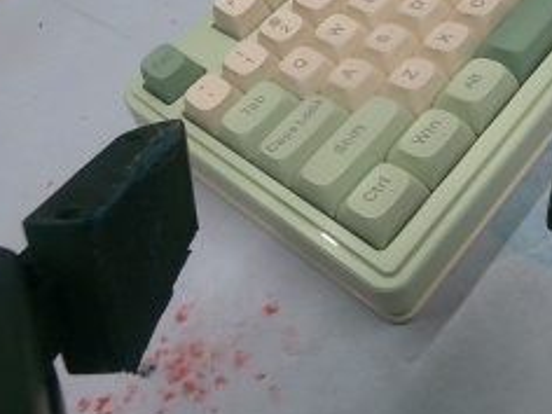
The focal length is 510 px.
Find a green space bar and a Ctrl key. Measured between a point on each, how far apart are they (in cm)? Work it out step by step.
Green space bar: at (527, 36), depth ≈ 16.1 cm
Ctrl key: at (389, 195), depth ≈ 14.0 cm
Offset across the image ≈ 6.8 cm
Depth offset = 16.1 - 14.0 = 2.1 cm
Distance = √(offset across the image² + depth offset²) = √(6.8² + 2.1²) = 7.1 cm
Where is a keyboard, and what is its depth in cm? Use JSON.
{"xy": [375, 80], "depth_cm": 16.8}
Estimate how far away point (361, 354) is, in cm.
14.7
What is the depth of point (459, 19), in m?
0.174
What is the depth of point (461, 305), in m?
0.147
